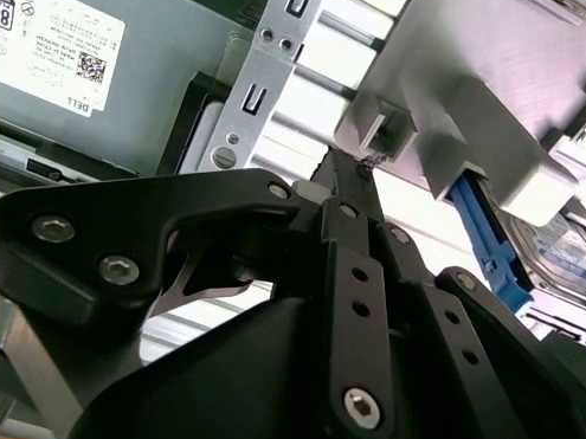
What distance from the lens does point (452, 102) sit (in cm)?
33.2

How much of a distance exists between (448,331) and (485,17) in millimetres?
280

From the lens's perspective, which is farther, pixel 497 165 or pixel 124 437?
pixel 497 165

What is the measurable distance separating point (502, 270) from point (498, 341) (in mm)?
157

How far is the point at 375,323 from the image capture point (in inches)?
3.22

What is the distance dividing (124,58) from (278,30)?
2.46 inches

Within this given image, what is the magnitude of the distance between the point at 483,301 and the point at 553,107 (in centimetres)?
27.9

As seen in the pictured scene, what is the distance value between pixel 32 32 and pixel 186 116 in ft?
0.208

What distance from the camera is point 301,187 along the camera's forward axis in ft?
0.445

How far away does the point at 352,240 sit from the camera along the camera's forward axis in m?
0.110

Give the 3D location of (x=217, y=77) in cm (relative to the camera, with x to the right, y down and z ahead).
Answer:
(-2.8, -5.4, 17.6)

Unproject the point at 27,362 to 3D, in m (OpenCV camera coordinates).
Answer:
(-0.041, 0.022, 0.074)

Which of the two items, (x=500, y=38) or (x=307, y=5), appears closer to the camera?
(x=307, y=5)

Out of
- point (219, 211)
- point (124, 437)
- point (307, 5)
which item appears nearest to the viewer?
point (124, 437)

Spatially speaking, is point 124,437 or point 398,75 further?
point 398,75

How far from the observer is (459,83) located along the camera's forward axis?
0.325 meters

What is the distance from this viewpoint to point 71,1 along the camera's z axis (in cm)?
16.5

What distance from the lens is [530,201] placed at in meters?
0.216

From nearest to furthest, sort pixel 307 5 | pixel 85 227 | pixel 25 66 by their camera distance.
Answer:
1. pixel 85 227
2. pixel 307 5
3. pixel 25 66

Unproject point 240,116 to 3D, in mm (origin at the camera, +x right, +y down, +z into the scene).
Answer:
(-19, -38, 170)

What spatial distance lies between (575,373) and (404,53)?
178.6 cm

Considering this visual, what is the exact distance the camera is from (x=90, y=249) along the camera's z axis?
0.076 meters

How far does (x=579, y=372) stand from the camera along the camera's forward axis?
166.2 cm
